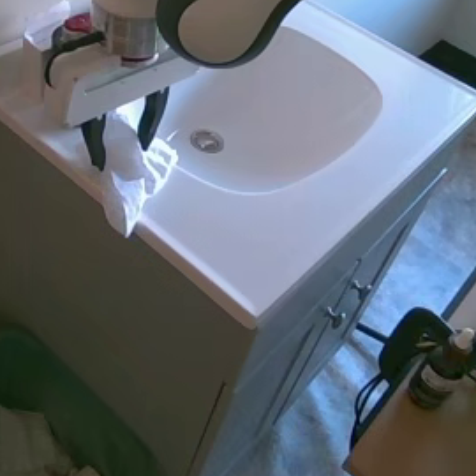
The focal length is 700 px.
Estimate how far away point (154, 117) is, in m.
0.836
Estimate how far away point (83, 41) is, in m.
0.698
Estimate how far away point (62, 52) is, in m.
0.688
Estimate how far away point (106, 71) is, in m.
0.723
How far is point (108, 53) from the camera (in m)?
0.715
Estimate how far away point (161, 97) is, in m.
0.822
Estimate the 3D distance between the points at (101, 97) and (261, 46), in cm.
21.4
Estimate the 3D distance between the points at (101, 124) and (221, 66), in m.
0.219
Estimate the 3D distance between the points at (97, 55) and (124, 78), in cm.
4.9
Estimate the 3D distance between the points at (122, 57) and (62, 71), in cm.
6.8
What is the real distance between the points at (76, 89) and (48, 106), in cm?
4.3
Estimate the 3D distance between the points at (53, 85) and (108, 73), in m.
0.059
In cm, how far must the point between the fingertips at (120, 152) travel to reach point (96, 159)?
4.9
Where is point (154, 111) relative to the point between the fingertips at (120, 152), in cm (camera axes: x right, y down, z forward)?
4.1, -4.8, -2.7
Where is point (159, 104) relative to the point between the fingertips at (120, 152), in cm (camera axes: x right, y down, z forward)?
4.7, -5.6, -2.8
